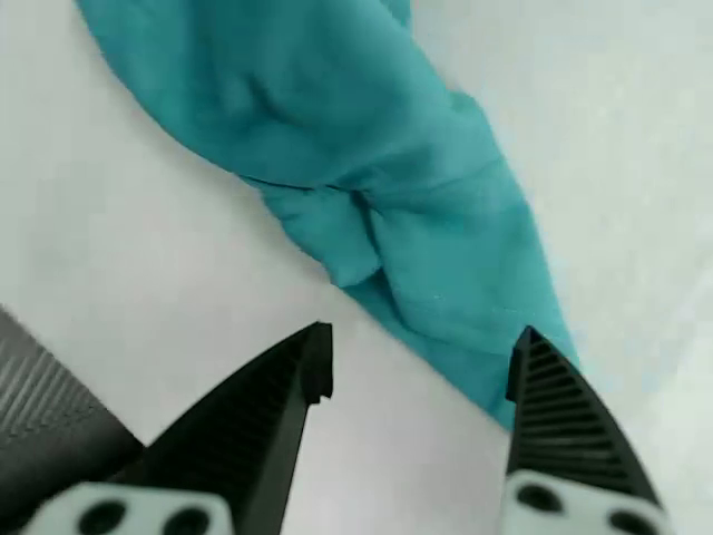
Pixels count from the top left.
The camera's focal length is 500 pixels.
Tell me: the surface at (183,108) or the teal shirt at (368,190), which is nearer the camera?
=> The teal shirt at (368,190).
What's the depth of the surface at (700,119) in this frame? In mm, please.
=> About 174 millimetres.
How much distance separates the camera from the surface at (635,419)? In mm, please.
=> About 182 millimetres.
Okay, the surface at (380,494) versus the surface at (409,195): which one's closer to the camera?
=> The surface at (409,195).
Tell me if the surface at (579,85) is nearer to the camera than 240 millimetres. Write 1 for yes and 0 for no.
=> 1
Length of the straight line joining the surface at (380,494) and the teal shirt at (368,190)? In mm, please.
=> About 124 millimetres.
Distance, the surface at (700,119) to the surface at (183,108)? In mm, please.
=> About 194 millimetres.
